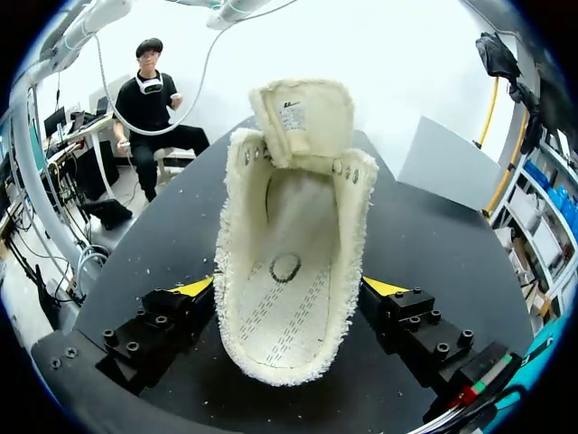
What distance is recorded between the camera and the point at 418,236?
0.700 feet

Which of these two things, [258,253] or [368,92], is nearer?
[258,253]

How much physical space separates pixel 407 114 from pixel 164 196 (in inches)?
17.30

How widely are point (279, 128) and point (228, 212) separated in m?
0.09

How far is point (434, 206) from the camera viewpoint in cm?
28.1

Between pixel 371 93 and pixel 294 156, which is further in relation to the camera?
pixel 371 93

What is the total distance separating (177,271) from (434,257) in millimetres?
283

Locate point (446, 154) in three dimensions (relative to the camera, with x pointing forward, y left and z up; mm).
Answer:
(263, -301, 117)

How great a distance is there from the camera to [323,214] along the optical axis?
0.21 metres

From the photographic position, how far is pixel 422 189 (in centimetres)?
32.5

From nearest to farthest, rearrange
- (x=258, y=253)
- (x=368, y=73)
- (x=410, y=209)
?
1. (x=258, y=253)
2. (x=410, y=209)
3. (x=368, y=73)

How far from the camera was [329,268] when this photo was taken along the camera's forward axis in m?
0.15

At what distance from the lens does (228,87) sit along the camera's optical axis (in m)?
1.23

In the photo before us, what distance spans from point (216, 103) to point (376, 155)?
1460 mm

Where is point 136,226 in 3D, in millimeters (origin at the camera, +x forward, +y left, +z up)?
(166, 176, -13)

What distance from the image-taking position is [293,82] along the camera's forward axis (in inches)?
5.16

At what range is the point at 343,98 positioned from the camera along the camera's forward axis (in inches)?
4.78

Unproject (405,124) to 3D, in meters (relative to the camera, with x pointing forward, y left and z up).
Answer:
(0.297, -0.229, 0.179)

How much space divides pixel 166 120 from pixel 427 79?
1985mm

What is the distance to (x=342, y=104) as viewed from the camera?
0.12 meters

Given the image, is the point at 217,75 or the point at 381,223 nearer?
the point at 381,223

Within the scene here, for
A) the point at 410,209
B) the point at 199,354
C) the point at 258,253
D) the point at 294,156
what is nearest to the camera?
the point at 199,354

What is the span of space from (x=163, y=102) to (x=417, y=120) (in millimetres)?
1410
